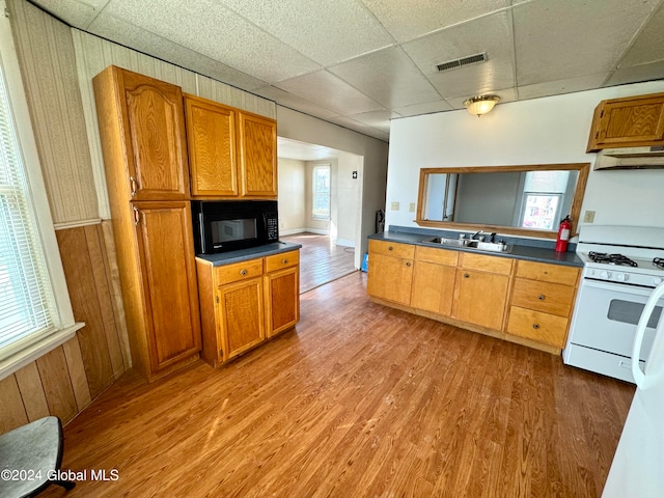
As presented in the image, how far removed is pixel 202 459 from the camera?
4.82ft

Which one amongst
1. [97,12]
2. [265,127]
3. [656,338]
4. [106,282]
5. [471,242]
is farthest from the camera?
[471,242]

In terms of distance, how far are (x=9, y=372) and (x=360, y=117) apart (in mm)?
3773

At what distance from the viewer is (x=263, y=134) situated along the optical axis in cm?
243

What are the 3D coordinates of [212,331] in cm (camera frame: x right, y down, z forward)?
(-94, 65, 214)

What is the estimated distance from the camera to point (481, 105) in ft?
8.80

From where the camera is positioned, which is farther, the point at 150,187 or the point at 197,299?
the point at 197,299

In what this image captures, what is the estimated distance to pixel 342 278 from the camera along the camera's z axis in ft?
14.8

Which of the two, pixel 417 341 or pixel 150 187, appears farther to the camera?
pixel 417 341

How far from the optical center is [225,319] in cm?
212

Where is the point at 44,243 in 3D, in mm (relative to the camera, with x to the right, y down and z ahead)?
(-1581, -31, 1503)

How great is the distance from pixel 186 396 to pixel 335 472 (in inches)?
45.2

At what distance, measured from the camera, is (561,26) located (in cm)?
156

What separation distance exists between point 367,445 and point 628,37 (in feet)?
9.40

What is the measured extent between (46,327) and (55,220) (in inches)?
24.0

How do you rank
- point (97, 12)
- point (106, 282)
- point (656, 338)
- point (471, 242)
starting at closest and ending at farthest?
point (656, 338), point (97, 12), point (106, 282), point (471, 242)

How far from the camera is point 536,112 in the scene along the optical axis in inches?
106

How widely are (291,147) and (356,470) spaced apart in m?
5.68

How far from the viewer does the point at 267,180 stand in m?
2.55

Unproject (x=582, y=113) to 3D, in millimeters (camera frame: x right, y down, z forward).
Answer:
(2288, -1237, 2500)

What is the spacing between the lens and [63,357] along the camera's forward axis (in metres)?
1.63

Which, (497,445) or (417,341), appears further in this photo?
(417,341)

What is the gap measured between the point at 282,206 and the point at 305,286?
14.7 ft
